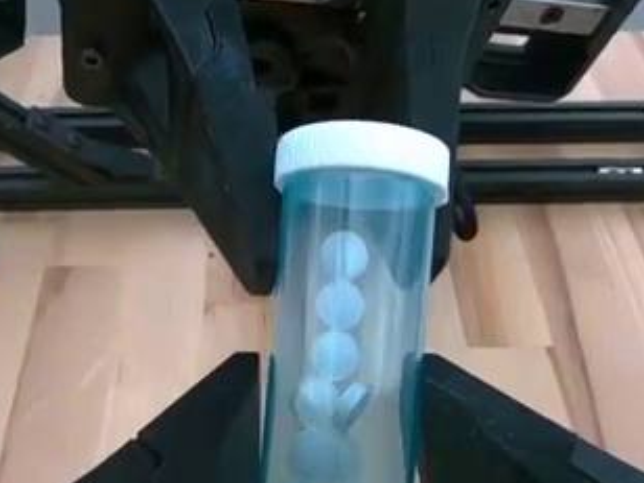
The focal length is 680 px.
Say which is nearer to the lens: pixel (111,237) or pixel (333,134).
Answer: pixel (333,134)
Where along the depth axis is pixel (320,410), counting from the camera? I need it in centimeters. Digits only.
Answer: 10
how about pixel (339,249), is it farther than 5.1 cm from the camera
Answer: Yes
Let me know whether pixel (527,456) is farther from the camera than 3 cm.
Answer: Yes
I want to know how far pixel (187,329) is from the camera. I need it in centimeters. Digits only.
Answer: 36
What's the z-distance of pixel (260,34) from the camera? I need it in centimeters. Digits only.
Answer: 17
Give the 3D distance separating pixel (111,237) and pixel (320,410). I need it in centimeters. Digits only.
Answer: 33
